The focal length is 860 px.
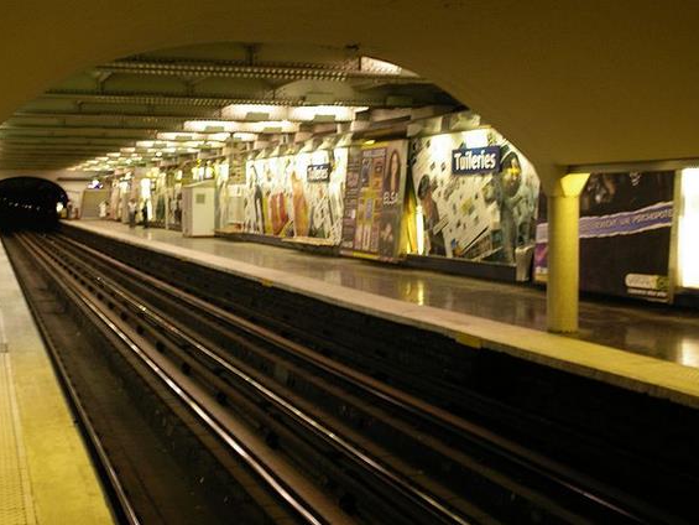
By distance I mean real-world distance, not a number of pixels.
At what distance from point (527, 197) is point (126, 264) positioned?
703 inches

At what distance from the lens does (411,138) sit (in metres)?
18.4

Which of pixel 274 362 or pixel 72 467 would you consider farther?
pixel 274 362

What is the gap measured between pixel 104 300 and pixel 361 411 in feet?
39.6

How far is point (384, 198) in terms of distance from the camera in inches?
750

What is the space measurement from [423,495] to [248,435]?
2.73 m

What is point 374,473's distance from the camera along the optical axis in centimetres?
743

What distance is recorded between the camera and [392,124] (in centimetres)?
1904

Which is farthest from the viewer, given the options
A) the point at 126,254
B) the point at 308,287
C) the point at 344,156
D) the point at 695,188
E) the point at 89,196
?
the point at 89,196

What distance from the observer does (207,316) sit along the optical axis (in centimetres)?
1665

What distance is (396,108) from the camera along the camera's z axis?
1812 cm

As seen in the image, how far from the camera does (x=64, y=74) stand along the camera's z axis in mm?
6619

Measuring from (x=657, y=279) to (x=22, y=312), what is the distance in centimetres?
993

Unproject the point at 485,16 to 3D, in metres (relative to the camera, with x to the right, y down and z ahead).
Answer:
(1.00, -1.80, 6.32)

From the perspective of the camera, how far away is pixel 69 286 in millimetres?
22344

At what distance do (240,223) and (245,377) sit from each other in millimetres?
19840

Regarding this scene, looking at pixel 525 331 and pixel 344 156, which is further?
pixel 344 156

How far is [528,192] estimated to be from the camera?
14261 mm

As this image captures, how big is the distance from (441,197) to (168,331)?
6.00 metres

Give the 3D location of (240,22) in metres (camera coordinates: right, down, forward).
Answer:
(-0.85, -1.87, 6.76)

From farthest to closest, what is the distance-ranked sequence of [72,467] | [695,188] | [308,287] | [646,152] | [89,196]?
[89,196]
[308,287]
[695,188]
[646,152]
[72,467]

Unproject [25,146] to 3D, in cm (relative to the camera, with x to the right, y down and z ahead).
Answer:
(-1212, -433, 3233)

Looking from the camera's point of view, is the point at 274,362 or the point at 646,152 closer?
the point at 646,152
